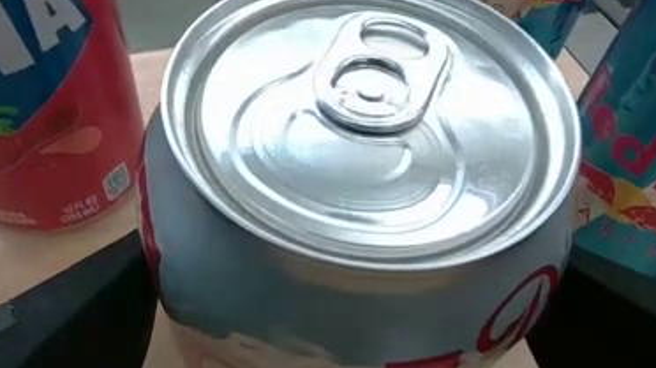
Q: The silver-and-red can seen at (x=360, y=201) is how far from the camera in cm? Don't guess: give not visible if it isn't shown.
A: ~7.4 cm.
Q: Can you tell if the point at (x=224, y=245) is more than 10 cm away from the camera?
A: No.
